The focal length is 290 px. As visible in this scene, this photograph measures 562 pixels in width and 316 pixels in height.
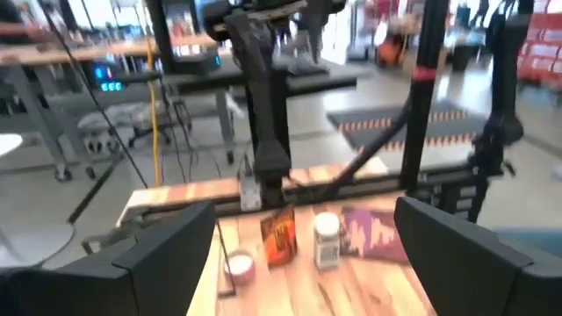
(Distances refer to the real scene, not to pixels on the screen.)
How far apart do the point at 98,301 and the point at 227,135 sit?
249.2 cm

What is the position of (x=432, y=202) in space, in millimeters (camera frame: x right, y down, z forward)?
(430, 120, 815)

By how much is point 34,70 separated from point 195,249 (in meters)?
2.73

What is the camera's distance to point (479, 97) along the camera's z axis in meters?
3.53

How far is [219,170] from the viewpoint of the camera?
2342 millimetres

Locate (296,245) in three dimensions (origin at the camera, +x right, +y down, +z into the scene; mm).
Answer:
(27, 176, 594)

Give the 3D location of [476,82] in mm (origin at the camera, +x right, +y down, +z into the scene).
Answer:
(2813, -1136, 4103)

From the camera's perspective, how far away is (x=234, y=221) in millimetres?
716

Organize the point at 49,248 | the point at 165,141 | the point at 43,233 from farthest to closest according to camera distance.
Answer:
the point at 165,141 > the point at 43,233 > the point at 49,248

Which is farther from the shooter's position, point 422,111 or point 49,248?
point 49,248

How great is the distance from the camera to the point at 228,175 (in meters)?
2.27

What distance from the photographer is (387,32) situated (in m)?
4.53

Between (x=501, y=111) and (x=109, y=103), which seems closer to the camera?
(x=501, y=111)

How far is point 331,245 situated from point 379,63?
509.3 centimetres

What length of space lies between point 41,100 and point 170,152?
40.41 inches

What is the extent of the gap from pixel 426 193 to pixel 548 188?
1.82 meters

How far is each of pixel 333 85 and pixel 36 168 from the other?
2951 millimetres

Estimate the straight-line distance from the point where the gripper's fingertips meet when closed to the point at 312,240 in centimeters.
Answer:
55.9

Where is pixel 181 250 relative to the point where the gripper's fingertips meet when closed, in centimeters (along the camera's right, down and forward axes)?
(-3.8, 0.6, -3.2)

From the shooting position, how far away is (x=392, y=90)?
13.137ft

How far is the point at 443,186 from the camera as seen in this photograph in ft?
2.58

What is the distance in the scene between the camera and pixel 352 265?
0.57 meters

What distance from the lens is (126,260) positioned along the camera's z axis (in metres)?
0.06

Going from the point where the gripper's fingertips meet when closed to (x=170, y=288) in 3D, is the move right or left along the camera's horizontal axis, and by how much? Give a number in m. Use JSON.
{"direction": "left", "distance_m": 0.039}

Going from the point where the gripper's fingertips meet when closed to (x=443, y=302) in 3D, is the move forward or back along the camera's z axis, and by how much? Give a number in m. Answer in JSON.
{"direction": "back", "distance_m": 0.028}

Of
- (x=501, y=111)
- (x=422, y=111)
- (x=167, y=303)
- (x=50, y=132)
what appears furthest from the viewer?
(x=50, y=132)
